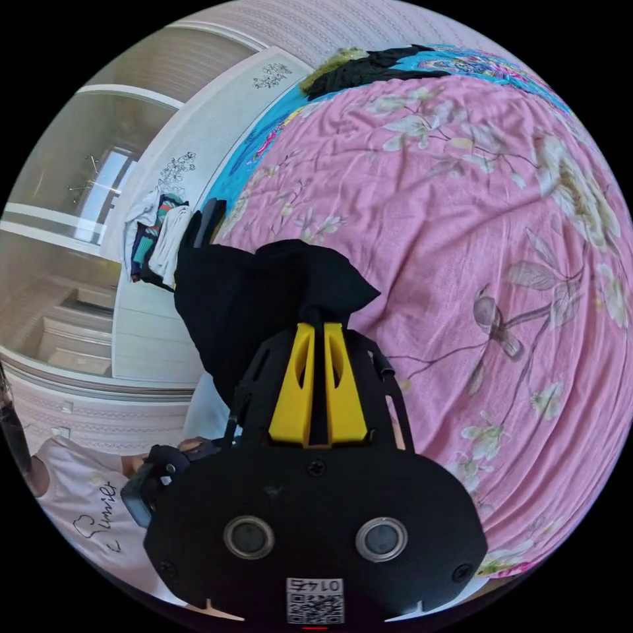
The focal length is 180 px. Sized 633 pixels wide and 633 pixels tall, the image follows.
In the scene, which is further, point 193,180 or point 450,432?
point 193,180

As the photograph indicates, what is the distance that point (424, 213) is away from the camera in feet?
0.530

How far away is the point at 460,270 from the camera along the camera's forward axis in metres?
0.137

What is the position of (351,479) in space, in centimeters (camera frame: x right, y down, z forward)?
(1.0, 4.4, 4.1)

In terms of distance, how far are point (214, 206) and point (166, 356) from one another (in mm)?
1304

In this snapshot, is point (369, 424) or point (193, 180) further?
point (193, 180)

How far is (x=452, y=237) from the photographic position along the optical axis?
0.470 ft

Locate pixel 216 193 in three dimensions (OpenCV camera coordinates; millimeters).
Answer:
(-564, -737, 804)

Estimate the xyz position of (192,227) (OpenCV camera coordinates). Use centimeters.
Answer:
(-48.0, -37.4, 56.4)

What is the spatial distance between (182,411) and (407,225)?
200.6cm

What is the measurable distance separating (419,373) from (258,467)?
0.502 ft

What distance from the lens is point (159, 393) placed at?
1.246 m

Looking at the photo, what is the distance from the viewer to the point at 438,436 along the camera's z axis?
0.414 feet

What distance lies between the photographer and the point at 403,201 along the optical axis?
0.582 feet

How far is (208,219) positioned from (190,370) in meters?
1.417

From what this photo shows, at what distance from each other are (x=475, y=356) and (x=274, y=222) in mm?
368

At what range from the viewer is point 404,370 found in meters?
0.157

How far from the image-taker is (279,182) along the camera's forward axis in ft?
1.192

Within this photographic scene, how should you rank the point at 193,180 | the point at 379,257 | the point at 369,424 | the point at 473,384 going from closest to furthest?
the point at 369,424
the point at 473,384
the point at 379,257
the point at 193,180

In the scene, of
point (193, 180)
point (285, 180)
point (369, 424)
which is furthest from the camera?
point (193, 180)

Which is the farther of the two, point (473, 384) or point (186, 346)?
point (186, 346)

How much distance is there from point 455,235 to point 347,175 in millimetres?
194

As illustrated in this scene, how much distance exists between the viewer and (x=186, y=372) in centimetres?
141.3
